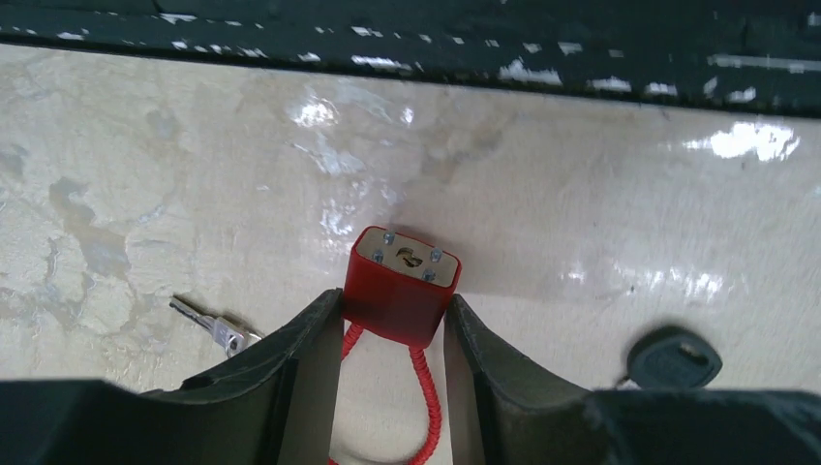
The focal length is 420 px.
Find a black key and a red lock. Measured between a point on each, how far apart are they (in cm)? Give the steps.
Black key: at (674, 362), depth ≈ 14.5 cm
Red lock: at (403, 271), depth ≈ 12.9 cm
Offset across the image ≈ 10.1 cm
Depth offset = 14.5 - 12.9 = 1.6 cm
Distance = √(offset across the image² + depth offset²) = √(10.1² + 1.6²) = 10.2 cm
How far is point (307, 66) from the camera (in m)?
0.138
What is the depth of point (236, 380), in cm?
7.4
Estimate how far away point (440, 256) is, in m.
0.139
